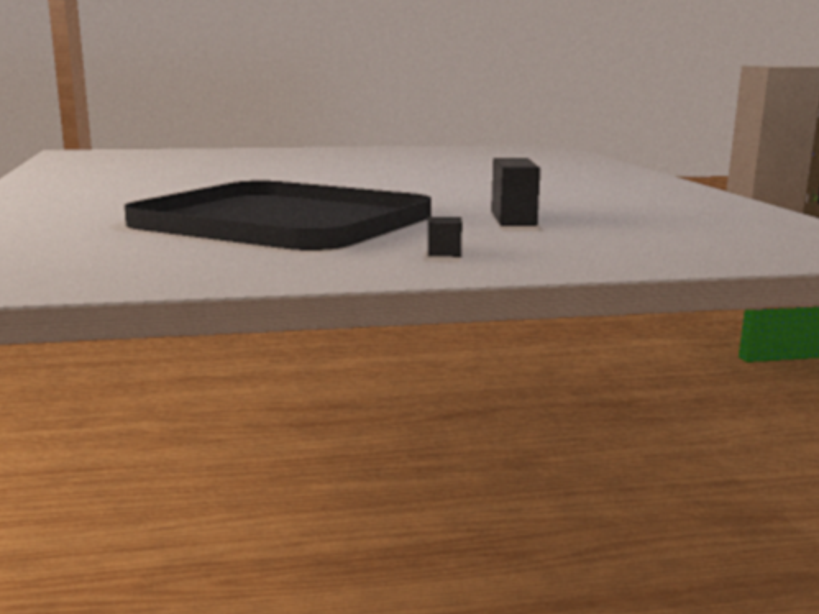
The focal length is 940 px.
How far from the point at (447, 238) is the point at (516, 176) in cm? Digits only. 17.9
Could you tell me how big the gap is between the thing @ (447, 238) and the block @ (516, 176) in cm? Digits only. 13.4
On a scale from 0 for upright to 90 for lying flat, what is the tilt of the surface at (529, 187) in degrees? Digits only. 0
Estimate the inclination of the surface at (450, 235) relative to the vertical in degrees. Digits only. 0
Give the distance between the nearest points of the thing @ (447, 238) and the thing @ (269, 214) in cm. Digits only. 7.1
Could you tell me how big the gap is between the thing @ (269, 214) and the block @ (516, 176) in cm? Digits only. 7.1
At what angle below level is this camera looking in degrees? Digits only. 16
